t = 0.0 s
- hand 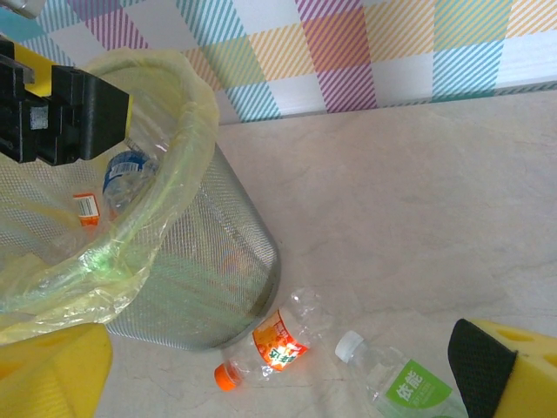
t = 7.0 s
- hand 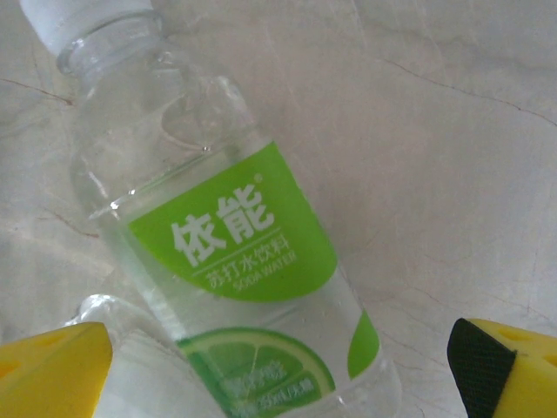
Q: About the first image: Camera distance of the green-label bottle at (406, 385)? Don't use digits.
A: Thirty-one centimetres
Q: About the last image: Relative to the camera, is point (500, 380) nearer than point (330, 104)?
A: Yes
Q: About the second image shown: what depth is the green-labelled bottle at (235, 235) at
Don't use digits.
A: Nine centimetres
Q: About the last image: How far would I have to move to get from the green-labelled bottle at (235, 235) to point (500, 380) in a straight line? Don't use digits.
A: Seven centimetres
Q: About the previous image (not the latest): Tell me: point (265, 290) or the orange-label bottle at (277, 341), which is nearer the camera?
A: The orange-label bottle at (277, 341)
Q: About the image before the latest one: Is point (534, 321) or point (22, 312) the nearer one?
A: Point (22, 312)
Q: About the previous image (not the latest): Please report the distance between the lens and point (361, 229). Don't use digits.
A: Forty-seven centimetres
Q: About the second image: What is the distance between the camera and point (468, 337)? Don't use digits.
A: Eight centimetres
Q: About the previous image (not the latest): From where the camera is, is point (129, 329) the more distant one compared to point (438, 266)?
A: No
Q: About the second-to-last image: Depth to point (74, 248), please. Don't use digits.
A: Thirty-four centimetres
